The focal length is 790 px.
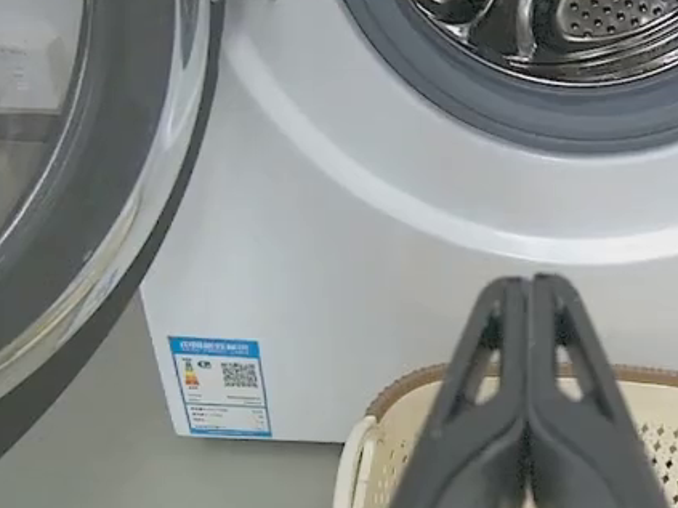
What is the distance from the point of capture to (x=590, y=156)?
512 millimetres

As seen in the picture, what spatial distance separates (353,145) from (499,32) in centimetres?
38.5

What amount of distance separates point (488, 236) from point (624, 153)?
0.368ft

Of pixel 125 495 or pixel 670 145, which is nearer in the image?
pixel 670 145

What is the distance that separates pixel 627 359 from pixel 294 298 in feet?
0.84

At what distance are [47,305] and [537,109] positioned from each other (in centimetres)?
31.9

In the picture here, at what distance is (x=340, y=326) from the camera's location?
0.61 meters

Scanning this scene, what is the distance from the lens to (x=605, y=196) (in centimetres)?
52.1

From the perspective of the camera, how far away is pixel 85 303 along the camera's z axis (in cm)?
33.1

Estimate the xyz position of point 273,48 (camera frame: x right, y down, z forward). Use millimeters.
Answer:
(-40, -127, 512)

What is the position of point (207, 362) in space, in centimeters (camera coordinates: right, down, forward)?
(-9.9, 8.5, 65.4)

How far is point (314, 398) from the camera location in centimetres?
65.8

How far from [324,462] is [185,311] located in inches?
7.42

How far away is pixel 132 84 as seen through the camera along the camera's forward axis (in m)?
0.34

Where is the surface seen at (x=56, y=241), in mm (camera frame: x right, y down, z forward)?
(-108, -5, 345)

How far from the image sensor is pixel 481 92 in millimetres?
505

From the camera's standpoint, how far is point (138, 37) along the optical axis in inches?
12.94

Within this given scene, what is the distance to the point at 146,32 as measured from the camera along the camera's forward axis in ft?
1.07

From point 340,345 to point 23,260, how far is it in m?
0.31
